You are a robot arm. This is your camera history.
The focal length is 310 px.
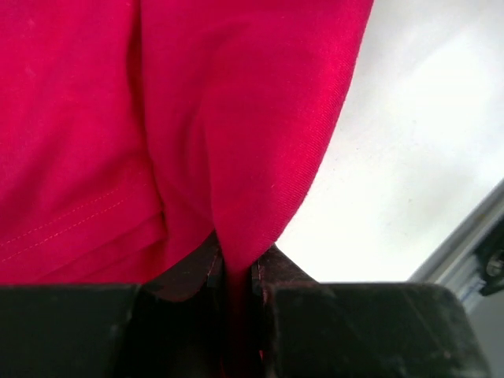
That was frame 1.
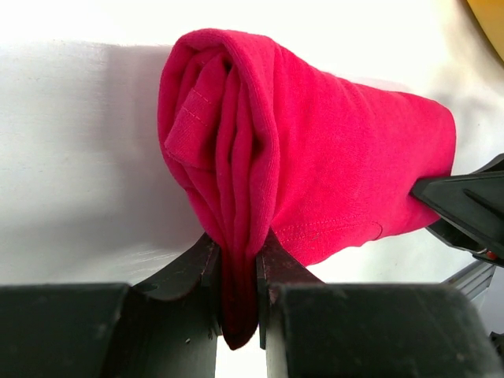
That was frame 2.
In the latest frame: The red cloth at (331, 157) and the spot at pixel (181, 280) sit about four inches from each other.
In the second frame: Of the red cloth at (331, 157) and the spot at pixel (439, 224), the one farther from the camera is the spot at pixel (439, 224).
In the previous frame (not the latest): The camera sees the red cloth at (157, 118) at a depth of five inches.
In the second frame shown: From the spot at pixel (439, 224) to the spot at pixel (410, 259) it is five inches.
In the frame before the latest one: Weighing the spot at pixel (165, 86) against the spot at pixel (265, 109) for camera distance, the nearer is the spot at pixel (265, 109).
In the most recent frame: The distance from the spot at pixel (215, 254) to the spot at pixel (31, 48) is four inches.
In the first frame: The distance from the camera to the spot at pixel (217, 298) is three inches.
